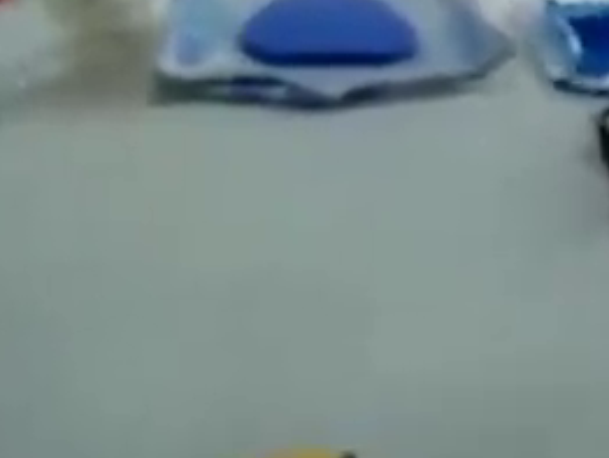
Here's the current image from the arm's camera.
Q1. What is the depth value of the pack seen at x=600, y=43? Round it.
A1. approximately 0.30 m

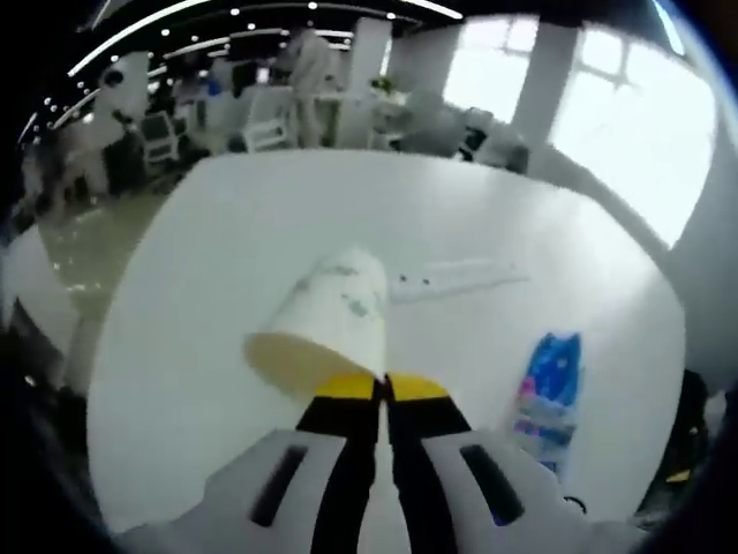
Q2. What is the depth value of the tabletop seen at x=231, y=254? Round it.
A2. approximately 0.32 m

